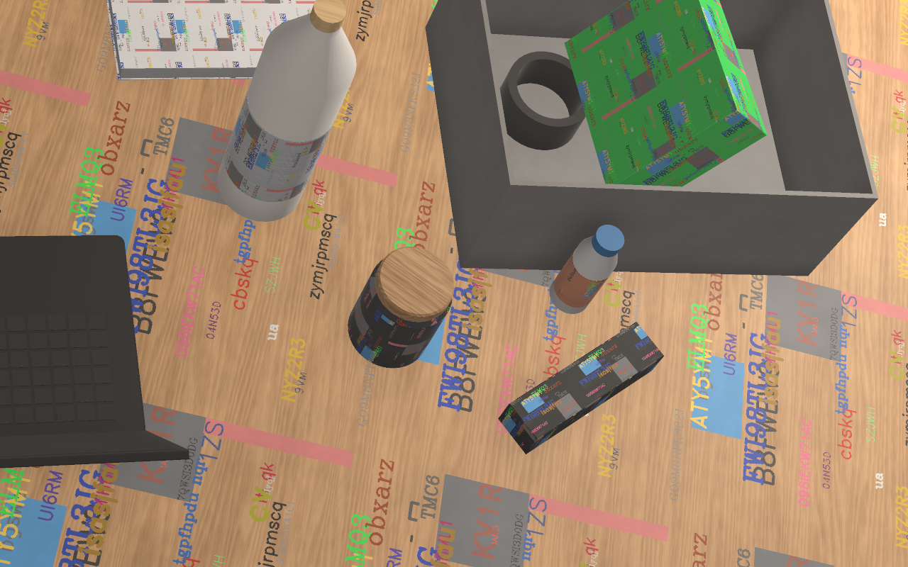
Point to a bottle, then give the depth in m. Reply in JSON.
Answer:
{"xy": [587, 270], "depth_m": 2.081}

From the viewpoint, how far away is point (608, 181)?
2121 mm

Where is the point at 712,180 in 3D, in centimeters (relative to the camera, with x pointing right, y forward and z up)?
(28.5, 228.7, 11.4)

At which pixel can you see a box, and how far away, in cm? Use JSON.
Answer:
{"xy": [580, 388], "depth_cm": 207.2}

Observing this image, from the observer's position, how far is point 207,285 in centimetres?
204.9

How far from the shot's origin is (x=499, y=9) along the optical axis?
2255 mm

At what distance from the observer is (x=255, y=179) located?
6.682 feet

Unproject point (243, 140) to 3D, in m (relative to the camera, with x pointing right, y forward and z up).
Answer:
(-0.204, 2.007, 0.138)

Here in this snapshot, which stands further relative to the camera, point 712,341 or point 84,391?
point 712,341

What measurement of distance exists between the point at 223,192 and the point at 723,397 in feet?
1.834

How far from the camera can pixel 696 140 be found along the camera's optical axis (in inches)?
81.89

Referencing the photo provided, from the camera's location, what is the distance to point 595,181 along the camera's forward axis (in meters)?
2.240

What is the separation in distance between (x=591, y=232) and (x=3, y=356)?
599mm

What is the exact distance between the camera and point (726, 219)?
2122mm

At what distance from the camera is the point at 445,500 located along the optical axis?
6.601ft

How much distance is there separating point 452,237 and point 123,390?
399 millimetres

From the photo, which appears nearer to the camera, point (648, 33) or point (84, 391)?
point (84, 391)

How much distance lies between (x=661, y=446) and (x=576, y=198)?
27.5 cm

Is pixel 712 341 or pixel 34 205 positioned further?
pixel 712 341
